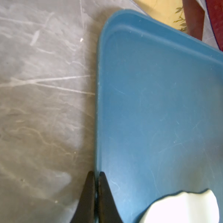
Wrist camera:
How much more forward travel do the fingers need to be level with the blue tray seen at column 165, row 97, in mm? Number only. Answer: 61
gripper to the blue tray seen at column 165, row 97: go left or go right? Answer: right
